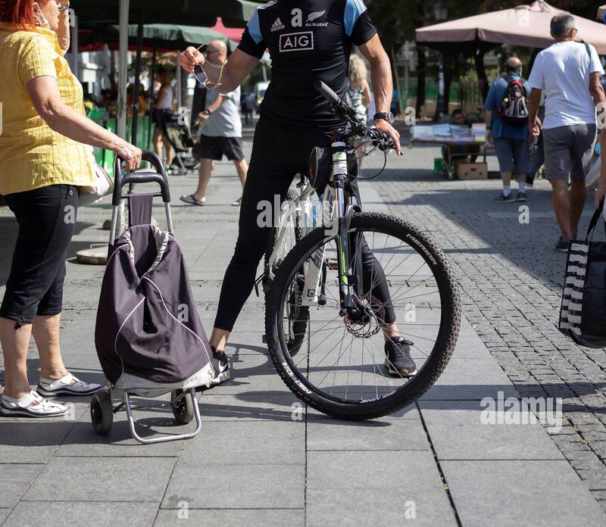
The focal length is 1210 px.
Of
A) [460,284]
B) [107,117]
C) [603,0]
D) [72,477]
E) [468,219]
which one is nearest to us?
[72,477]

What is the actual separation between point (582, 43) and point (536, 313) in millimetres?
3854

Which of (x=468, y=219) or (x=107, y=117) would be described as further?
(x=107, y=117)

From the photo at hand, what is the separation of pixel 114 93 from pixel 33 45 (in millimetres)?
21708

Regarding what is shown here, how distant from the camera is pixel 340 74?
17.8 feet

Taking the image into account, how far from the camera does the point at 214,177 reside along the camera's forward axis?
71.5ft

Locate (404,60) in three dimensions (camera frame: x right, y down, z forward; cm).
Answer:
(554, -1106, 6585)

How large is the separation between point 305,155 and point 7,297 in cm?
145

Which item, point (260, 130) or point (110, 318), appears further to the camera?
point (260, 130)

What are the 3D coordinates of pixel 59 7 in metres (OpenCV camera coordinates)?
(-1.03, -1.08, 5.10)

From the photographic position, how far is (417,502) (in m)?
3.98

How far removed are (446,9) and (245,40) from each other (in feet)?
105

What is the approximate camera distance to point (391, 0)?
47.7 metres

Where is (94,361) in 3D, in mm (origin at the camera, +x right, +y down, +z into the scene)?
(-1060, 498, 6165)

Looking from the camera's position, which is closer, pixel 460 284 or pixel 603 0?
pixel 460 284

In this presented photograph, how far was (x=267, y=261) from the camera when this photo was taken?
5929mm

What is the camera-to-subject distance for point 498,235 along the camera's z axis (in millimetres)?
12124

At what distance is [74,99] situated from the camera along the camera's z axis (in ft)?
17.1

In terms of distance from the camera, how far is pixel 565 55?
34.3 feet

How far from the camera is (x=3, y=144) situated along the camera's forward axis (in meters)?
5.06

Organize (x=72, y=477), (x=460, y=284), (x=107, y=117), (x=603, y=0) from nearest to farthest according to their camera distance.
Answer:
(x=72, y=477), (x=460, y=284), (x=107, y=117), (x=603, y=0)

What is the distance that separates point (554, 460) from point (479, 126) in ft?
57.5

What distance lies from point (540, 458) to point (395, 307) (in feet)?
4.70
